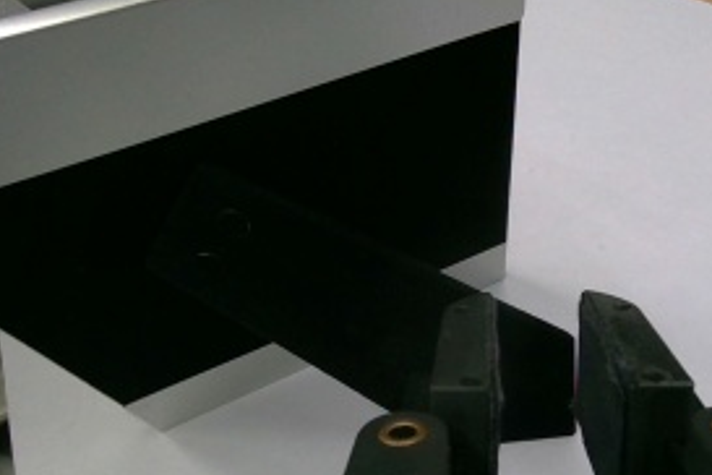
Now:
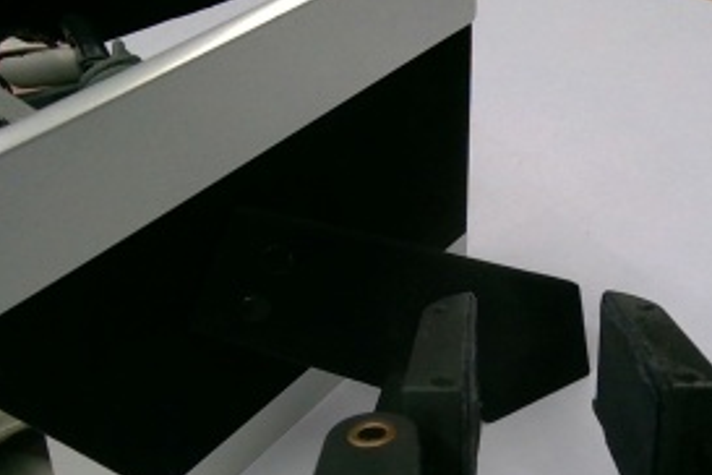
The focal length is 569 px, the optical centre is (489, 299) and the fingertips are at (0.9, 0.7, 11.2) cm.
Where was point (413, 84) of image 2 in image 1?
[435, 74]
